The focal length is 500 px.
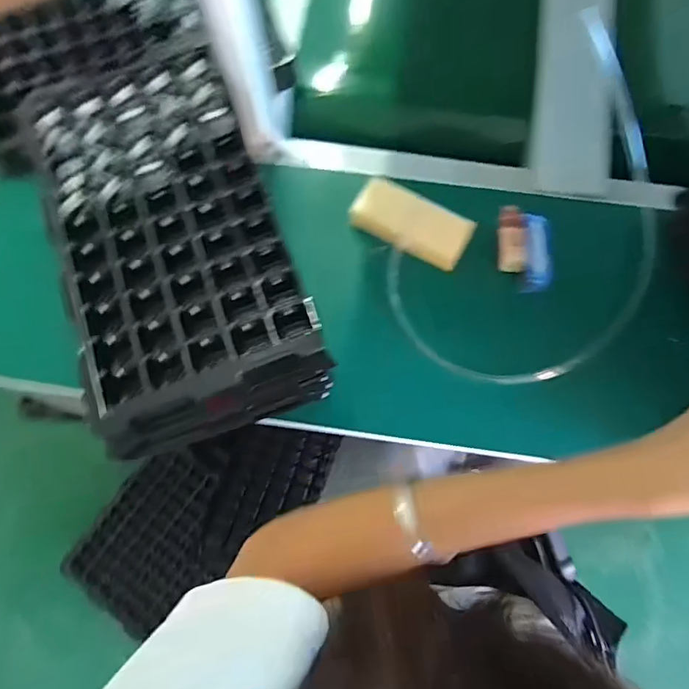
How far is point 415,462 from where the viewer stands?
0.542m

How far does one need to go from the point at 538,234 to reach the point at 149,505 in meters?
0.887

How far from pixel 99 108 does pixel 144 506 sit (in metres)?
0.755

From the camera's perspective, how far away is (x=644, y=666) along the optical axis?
1015mm

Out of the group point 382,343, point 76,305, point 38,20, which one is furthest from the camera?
point 38,20

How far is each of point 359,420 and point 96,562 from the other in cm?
79.7

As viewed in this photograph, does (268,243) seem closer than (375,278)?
Yes

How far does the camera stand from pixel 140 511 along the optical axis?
1.000 meters

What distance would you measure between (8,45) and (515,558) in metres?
0.812

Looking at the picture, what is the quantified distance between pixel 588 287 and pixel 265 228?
1.124 ft

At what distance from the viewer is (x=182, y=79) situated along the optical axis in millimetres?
527

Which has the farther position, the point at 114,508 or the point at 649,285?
the point at 114,508

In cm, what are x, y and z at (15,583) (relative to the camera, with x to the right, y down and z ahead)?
(-76.0, 56.2, 114.1)

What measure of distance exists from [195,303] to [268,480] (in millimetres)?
597

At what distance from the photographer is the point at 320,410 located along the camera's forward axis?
496 millimetres

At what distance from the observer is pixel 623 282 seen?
52.5 cm

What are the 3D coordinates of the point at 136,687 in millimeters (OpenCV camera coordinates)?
(-101, 168, 232)

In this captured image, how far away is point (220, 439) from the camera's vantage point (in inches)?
40.50

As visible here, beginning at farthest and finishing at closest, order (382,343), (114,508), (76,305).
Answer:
(114,508) > (382,343) > (76,305)

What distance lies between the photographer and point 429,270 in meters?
0.533

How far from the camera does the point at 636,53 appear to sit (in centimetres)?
156.1

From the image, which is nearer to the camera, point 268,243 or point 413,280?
point 268,243

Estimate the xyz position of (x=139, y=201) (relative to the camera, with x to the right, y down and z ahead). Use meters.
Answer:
(-0.191, -0.131, 0.487)
